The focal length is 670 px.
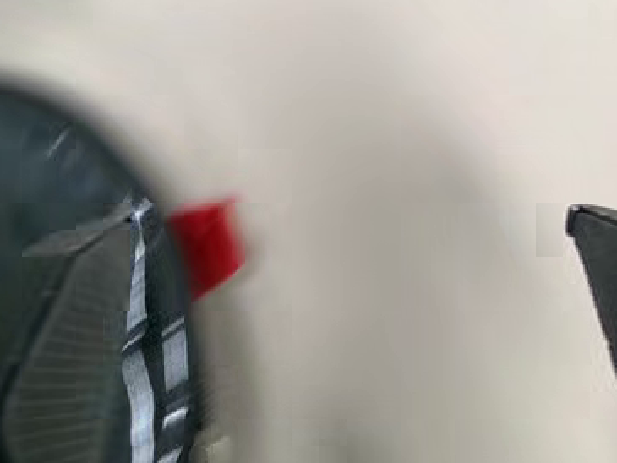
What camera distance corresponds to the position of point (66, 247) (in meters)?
0.081

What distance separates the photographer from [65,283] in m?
0.074

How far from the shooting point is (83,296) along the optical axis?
0.259 ft

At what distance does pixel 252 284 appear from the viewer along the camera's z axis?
0.643 feet

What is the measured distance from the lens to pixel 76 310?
3.02 inches

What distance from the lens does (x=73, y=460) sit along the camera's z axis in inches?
2.97

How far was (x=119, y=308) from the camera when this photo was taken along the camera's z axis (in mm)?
94

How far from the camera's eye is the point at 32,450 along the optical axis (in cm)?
6.6
